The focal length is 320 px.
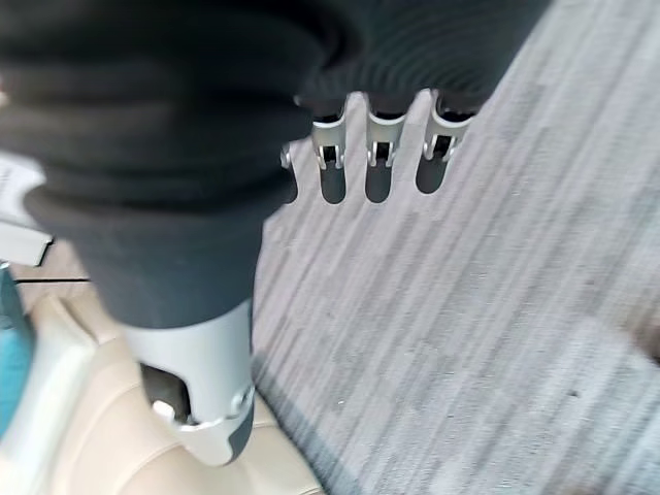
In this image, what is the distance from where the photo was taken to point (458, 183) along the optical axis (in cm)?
68.8

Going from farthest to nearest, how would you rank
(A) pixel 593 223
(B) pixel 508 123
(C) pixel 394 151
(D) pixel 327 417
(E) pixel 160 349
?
1. (D) pixel 327 417
2. (B) pixel 508 123
3. (A) pixel 593 223
4. (C) pixel 394 151
5. (E) pixel 160 349

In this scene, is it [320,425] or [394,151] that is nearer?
[394,151]

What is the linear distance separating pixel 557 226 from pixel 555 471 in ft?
1.322

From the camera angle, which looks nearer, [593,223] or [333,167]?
[333,167]

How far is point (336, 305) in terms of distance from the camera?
81.3 cm

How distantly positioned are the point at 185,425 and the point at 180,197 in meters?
0.060

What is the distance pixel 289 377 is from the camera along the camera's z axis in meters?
0.856

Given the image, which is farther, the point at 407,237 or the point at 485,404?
the point at 407,237

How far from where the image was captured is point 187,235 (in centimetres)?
4.9

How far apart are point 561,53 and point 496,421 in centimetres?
70.4

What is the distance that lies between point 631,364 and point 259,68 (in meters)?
0.677

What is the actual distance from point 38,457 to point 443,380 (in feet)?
3.245

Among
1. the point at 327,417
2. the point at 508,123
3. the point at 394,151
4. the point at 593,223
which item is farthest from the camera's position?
the point at 327,417

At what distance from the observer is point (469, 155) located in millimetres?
686

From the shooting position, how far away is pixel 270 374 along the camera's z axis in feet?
2.935

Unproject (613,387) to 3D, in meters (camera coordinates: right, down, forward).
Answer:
(0.453, 0.187, 0.491)

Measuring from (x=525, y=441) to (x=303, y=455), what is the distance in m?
0.480

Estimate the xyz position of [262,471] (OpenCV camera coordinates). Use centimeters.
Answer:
(-10.7, 42.1, 66.3)

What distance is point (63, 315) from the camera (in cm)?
87.1

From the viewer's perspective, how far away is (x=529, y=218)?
0.600 meters

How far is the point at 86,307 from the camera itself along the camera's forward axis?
36.52 inches

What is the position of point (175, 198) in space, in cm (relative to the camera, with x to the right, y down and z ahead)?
(-2.0, -0.9, 4.6)
